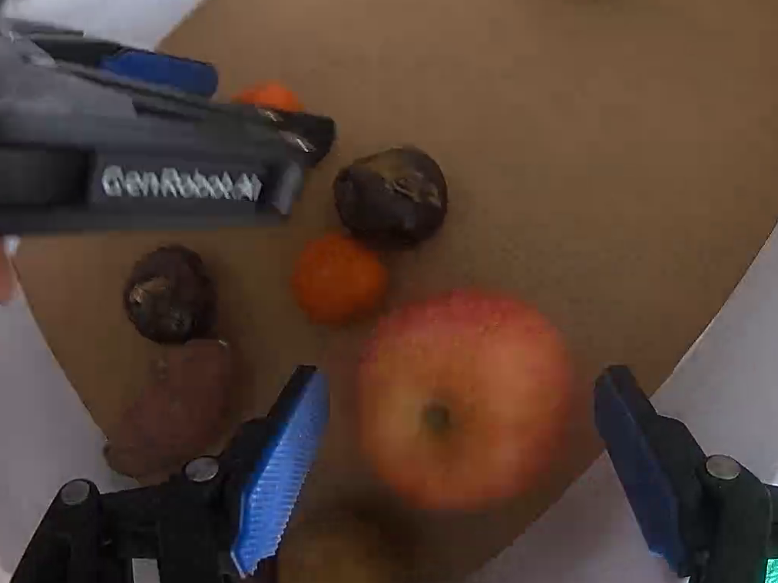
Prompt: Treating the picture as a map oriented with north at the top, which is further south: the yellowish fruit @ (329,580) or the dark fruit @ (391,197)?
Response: the yellowish fruit

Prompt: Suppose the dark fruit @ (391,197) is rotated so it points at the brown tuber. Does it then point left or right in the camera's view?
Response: left

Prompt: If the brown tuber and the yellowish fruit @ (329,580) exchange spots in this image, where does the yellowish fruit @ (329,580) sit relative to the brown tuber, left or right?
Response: left

